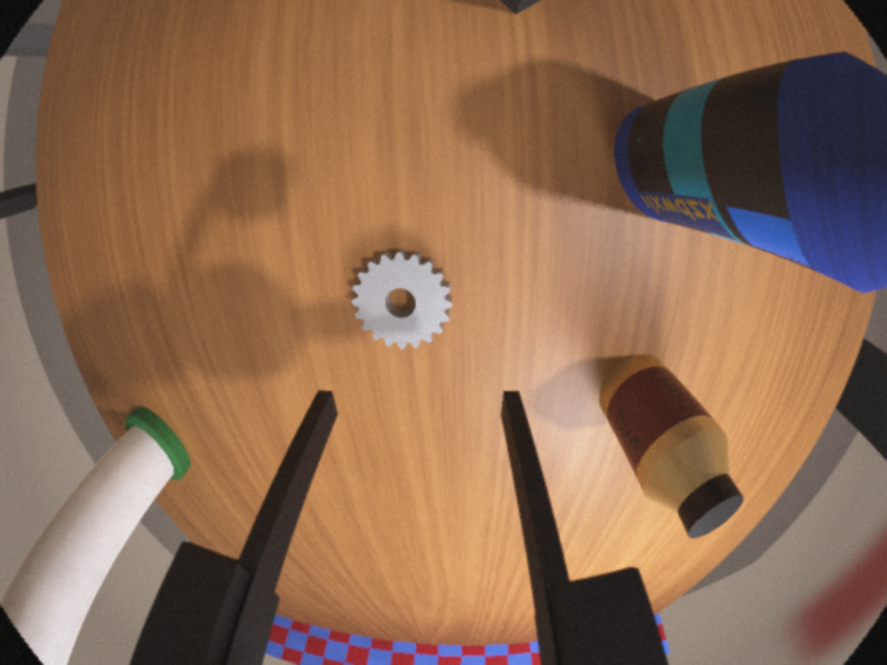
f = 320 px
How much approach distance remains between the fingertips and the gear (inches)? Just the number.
2.6
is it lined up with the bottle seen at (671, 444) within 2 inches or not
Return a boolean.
false
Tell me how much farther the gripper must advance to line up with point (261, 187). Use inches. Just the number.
3.3
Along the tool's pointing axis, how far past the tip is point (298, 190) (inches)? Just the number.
3.2
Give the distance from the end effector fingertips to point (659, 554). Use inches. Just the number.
17.5
